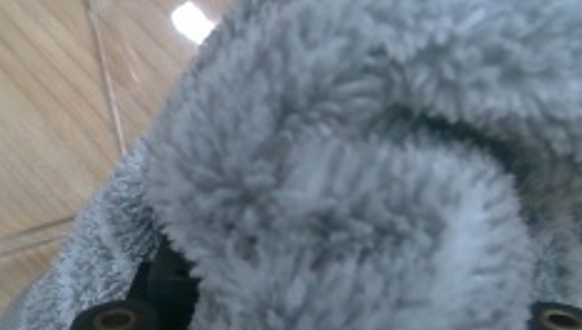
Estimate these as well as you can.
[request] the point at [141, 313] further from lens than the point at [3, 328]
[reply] No.
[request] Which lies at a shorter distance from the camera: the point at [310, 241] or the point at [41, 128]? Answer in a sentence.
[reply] The point at [310, 241] is closer.
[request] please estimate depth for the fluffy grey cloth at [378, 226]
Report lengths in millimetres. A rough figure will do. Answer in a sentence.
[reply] The camera is 66 millimeters from the fluffy grey cloth at [378, 226].
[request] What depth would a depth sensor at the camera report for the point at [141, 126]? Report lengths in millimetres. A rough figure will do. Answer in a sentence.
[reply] Its depth is about 140 millimeters.
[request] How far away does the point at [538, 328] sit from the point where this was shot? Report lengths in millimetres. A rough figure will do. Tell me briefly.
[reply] Approximately 73 millimeters.
